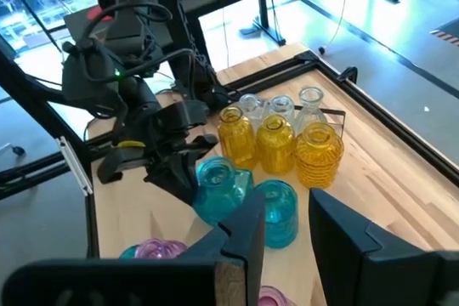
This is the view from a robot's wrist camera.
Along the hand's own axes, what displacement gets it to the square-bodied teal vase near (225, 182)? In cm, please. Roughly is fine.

It's 6 centimetres left, 10 centimetres down and 23 centimetres forward in the gripper's frame.

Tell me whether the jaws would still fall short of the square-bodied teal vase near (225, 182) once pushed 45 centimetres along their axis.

nope

